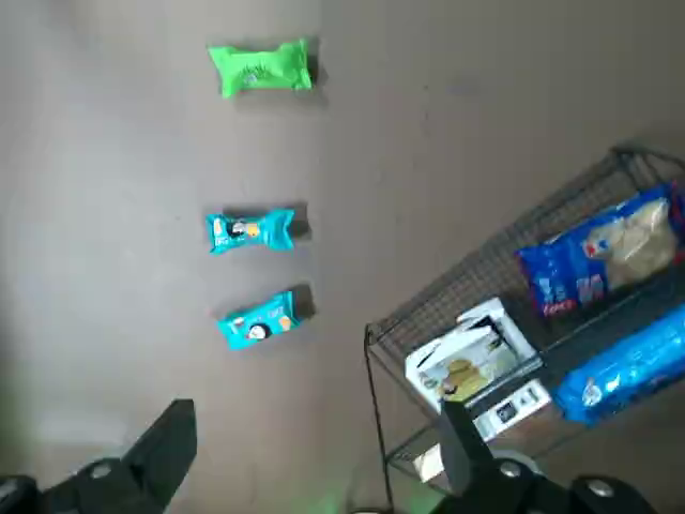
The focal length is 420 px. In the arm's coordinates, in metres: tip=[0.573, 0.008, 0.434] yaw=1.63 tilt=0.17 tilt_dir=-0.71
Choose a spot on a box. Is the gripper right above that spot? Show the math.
Box: at (471, 359)
Going straight down, the gripper lands at: (374, 226)
Offset right in the picture ≈ 0.131 m
Offset up in the picture ≈ -0.164 m
Picture right, in the arm's axes = (cos(yaw), sin(yaw)) = (cos(1.63), sin(1.63)) = (-0.059, 0.998)
Picture up, in the arm's axes = (-sin(yaw), cos(yaw)) = (-0.998, -0.059)
Move = offset right * picture right + offset up * picture up = 0.131 * (-0.059, 0.998) + (-0.164) * (-0.998, -0.059) = (0.156, 0.140) m
New position = tip + move = (0.573, 0.008) + (0.156, 0.140) = (0.729, 0.148) m
Length of the move = sqrt(0.156^2 + 0.140^2) = 0.210 m
Lined up (within 0.02 m)? 0.210 >= 0.02, so no
